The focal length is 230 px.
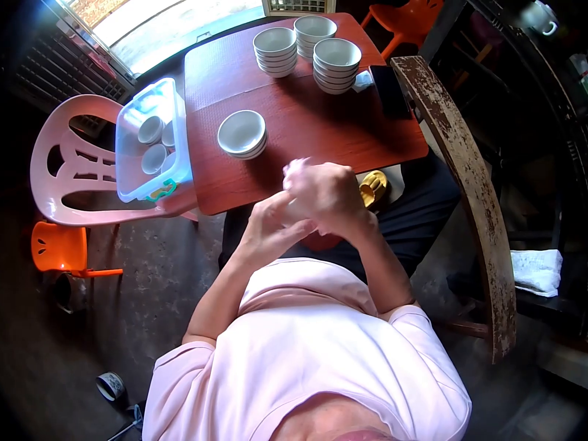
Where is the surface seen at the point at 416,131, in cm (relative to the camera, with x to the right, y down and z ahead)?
(31.0, -22.8, 48.2)

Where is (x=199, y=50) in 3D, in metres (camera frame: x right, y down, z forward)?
(-0.316, -0.561, 0.541)

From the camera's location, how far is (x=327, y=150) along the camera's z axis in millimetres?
493

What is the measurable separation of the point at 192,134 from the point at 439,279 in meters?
1.273

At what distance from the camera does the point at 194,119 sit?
52.4cm

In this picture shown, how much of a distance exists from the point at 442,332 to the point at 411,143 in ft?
3.432

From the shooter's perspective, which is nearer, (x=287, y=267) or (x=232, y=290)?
(x=232, y=290)

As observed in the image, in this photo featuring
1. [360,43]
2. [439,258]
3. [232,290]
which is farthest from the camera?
[439,258]

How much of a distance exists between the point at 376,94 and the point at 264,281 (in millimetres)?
521

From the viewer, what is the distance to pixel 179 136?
1.531 ft

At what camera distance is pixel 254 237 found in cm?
28.3

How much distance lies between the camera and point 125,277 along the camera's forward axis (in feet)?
3.521

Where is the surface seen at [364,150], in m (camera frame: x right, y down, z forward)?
(0.164, -0.161, 0.489)

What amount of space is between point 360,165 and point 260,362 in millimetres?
432

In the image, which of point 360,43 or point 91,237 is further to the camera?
point 91,237

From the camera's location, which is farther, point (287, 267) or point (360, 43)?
point (360, 43)

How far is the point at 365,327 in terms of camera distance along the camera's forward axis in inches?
10.75

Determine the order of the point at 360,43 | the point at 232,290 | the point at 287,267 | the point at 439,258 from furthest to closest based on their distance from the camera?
the point at 439,258, the point at 360,43, the point at 287,267, the point at 232,290

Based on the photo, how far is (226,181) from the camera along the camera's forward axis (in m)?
0.506

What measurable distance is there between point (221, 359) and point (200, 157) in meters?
0.458

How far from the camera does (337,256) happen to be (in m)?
0.523

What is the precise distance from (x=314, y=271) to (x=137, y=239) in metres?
1.180

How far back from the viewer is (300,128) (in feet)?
1.645
